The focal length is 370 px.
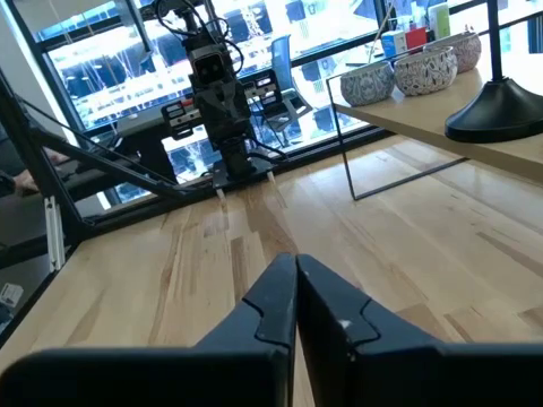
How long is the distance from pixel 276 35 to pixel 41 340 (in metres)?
3.651

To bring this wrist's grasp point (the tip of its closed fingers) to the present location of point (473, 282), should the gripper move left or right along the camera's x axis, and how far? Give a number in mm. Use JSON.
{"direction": "right", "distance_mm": 175}

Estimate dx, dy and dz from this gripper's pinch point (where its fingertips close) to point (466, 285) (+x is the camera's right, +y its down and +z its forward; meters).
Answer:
(0.168, 0.055, 0.222)

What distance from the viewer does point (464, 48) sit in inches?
16.25

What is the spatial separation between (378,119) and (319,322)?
0.331 metres

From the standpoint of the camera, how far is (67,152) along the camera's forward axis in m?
0.711

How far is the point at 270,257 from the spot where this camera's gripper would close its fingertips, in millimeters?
376

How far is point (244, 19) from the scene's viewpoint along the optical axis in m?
3.554

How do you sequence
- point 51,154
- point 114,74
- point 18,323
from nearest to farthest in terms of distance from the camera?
point 18,323, point 51,154, point 114,74

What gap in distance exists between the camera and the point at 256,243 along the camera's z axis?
0.527m

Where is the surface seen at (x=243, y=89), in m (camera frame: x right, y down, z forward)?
(-0.044, -0.180, 0.579)

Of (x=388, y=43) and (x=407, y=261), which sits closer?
(x=407, y=261)

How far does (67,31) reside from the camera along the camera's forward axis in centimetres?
355.2

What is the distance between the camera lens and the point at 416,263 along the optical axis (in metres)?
0.379

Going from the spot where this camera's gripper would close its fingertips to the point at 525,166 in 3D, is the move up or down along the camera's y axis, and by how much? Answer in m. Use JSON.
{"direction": "up", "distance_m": 0.039}

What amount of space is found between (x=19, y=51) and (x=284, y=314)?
4529 millimetres

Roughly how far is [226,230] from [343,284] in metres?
0.525

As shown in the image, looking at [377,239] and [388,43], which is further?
[388,43]

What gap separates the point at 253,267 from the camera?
18.51 inches

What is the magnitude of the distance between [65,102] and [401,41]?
3256 mm

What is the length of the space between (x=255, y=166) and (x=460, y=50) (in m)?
0.458

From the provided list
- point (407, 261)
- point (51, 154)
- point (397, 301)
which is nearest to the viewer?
point (397, 301)

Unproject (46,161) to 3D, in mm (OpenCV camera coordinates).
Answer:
(-443, -83, 708)

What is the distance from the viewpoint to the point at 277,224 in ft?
1.852

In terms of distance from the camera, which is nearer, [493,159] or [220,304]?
[493,159]

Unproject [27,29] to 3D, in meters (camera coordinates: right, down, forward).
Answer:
(-2.447, -1.741, 3.595)

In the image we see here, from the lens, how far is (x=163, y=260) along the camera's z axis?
57.0 cm
